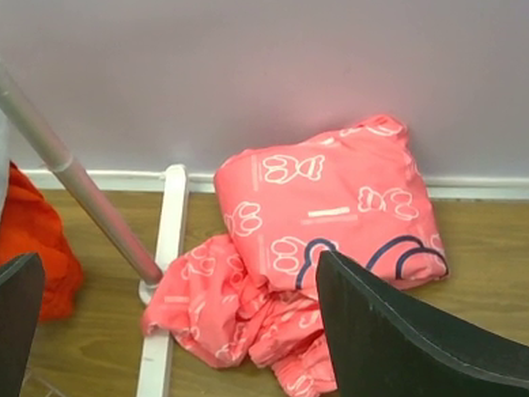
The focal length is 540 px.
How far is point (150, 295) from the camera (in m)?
0.628
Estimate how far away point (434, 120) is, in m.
0.593
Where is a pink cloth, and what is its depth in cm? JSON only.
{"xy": [238, 298], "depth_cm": 55.7}
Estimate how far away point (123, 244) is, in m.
0.552
